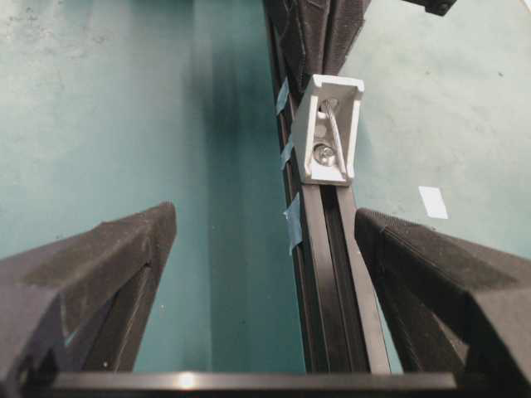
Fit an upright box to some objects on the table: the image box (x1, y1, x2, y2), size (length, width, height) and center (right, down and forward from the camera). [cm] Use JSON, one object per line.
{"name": "white tape piece", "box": [283, 192, 302, 256], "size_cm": [1.8, 0.3, 3.0], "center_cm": [0.8, 1.5, 19.8]}
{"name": "white tape piece", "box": [275, 77, 290, 115], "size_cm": [0.8, 0.2, 3.3], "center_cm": [0.4, -3.7, 23.3]}

